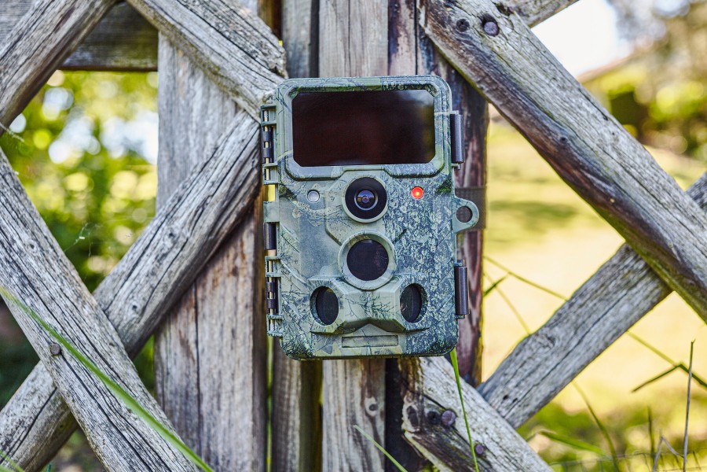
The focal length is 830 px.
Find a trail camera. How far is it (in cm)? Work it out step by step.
Position in the image: (364, 217)
Opposite edges: (360, 78), (367, 356)
Span in the image = √((367 - 360)² + (356 - 78)²) = 278 px
Real span ≈ 13.1 cm
Depth = focal length · real span / span in the image = 830 · 13.1 / 278 = 39.1 cm
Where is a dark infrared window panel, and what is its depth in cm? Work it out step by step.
Position in the image: (363, 127)
Opposite edges: (292, 129), (434, 126)
Span in the image = √((434 - 292)² + (129 - 126)²) = 142 px
Real span ≈ 6.9 cm
Depth = focal length · real span / span in the image = 830 · 6.9 / 142 = 40.3 cm
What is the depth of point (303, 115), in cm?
40.0
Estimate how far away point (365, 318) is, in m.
0.38
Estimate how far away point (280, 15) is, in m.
0.48
